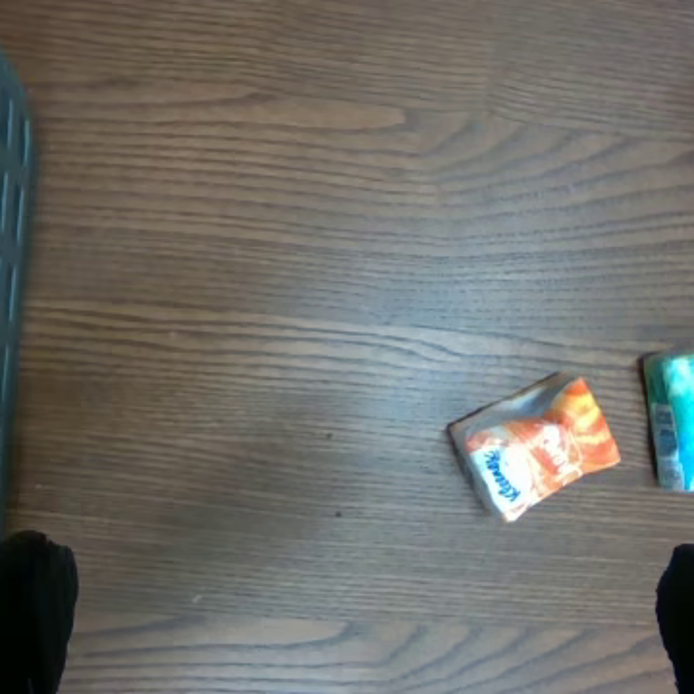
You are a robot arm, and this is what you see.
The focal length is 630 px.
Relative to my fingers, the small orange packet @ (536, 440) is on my right.
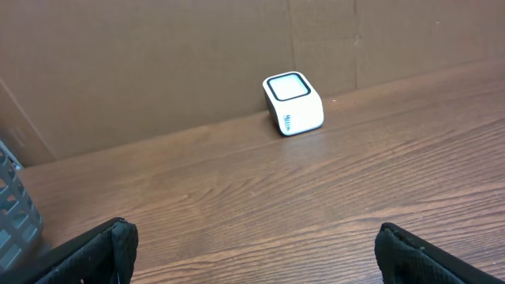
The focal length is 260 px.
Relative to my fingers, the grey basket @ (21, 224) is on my left.
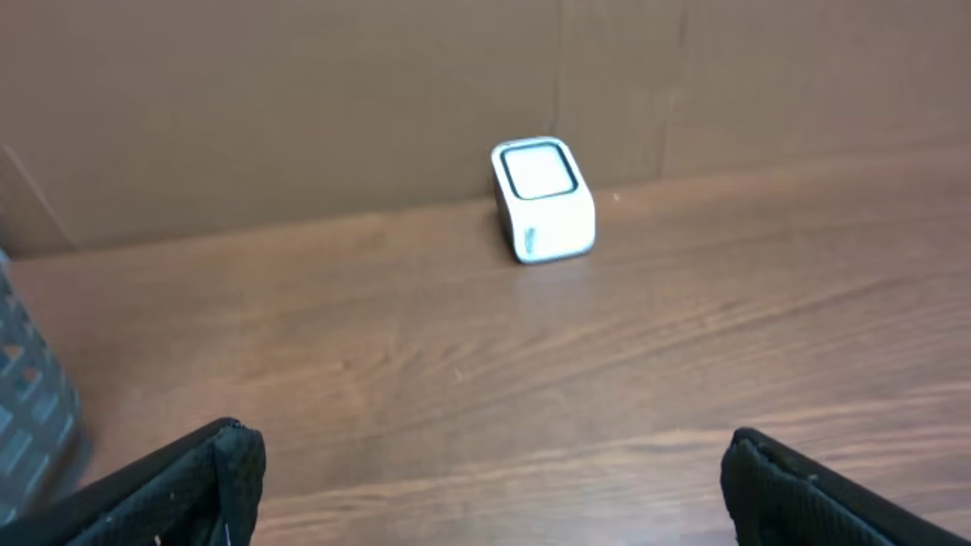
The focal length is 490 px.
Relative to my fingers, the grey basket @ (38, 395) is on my left.
